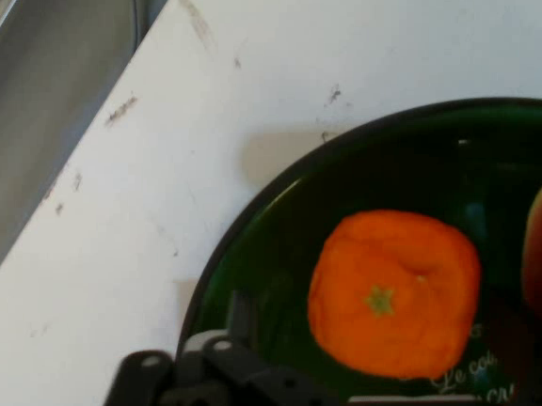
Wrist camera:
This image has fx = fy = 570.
**Question:** Please tell me the depth of point (202, 164) as seen from the camera.
**Answer:** It's about 8.9 inches away.

**Question:** Distance of the green plate seen at (263, 236) from the lens?
**Answer:** Approximately 7.9 inches.

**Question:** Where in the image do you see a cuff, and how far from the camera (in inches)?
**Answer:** There isn't a cuff in this view.

